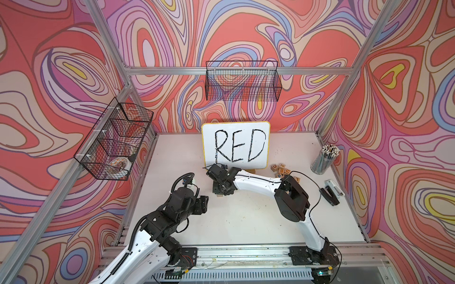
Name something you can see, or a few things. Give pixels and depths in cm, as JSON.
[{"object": "aluminium base rail", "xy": [234, 264], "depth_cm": 73.9}, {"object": "cup of pencils", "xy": [329, 152], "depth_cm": 88.7}, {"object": "tape roll in basket", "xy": [124, 163], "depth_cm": 73.7}]
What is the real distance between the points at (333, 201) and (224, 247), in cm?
58.1
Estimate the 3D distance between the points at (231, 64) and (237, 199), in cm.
71.6
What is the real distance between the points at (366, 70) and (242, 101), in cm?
64.1
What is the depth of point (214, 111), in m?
1.136
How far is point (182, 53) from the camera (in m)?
0.867
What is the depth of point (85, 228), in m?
0.670
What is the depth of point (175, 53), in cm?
86.6
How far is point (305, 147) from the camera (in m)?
1.144
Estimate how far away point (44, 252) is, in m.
0.524
